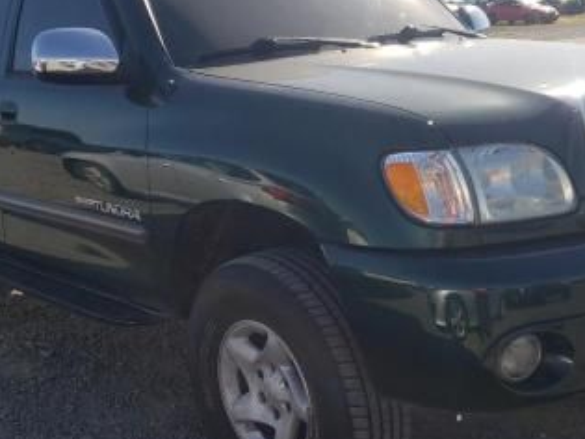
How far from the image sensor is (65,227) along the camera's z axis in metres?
3.88

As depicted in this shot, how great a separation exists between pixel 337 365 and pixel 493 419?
1.23 metres

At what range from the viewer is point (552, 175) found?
2628 millimetres

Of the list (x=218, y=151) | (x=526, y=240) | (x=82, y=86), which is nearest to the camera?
(x=526, y=240)

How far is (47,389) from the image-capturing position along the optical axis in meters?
4.17

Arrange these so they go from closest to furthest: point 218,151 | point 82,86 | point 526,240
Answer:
point 526,240 < point 218,151 < point 82,86

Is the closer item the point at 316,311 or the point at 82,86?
the point at 316,311

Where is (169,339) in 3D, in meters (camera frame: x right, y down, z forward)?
(-0.61, 0.59, 4.70)

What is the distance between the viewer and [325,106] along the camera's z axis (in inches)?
110

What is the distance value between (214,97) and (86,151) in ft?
2.44

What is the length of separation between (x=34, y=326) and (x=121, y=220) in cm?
172

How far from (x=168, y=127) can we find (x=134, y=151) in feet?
0.68

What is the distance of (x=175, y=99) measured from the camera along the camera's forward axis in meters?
3.27

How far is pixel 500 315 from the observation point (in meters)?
2.42

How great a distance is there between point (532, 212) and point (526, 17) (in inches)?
1677

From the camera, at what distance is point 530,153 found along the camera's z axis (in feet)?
8.62

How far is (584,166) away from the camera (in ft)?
8.65

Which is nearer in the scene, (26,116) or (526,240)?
(526,240)

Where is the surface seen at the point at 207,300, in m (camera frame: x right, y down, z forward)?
(-0.28, 0.26, 3.07)

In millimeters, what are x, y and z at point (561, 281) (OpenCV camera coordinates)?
(707, 163, 2467)

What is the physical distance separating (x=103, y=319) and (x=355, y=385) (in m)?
1.37

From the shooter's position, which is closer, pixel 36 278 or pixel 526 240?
pixel 526 240

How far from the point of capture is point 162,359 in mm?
4434
